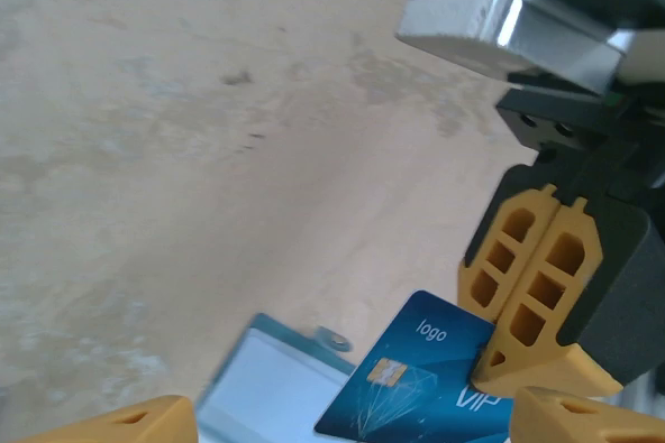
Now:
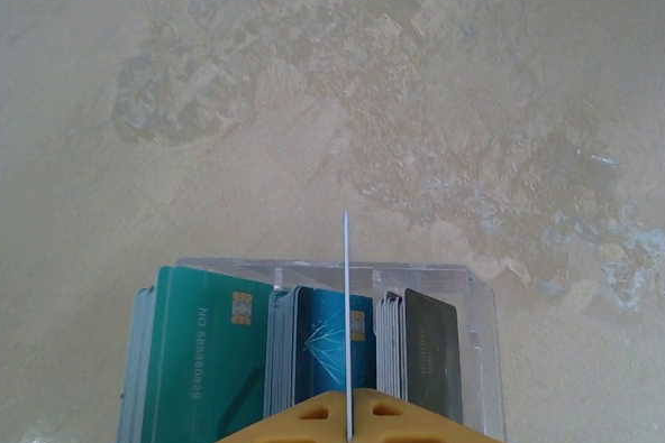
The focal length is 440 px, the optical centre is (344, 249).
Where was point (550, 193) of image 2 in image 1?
[87, 323]
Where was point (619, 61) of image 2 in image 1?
[174, 237]
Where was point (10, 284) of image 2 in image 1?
out of view
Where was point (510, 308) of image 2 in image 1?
[16, 409]
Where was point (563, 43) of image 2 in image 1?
[141, 218]
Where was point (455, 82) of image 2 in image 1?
[49, 233]
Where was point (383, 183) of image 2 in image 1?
out of view
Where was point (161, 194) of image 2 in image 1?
out of view
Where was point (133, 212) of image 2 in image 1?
out of view
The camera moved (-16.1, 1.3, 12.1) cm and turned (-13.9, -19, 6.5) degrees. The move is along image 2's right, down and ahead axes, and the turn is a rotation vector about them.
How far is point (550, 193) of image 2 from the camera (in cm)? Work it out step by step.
Same point in image 1: (87, 323)
Lens distortion: small
Without the rotation = (87, 323) rotated by (13.9, 19, -6.5) degrees = (261, 230)
Parallax in x = 261 - 550 = -289 px
Pixels from centre = 261 - 344 = -83 px
Depth = (focal length * move right - pixels from centre * move ahead) / parallax = (440 * (-16.1) - (-83) * 12.1) / (-289) = (-7084 - (-1004.3)) / (-289) = -6079.7 / (-289) = 21.0 cm
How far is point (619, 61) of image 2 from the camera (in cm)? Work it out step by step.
Same point in image 1: (174, 237)
Lens distortion: small
Without the rotation = (174, 237) rotated by (13.9, 19, -6.5) degrees = (319, 142)
Parallax in x = 319 - 619 = -300 px
Pixels from centre = 319 - 344 = -25 px
Depth = (focal length * move right - pixels from centre * move ahead) / parallax = (440 * (-16.1) - (-25) * 12.1) / (-300) = (-7084 - (-302.5)) / (-300) = -6781.5 / (-300) = 22.6 cm
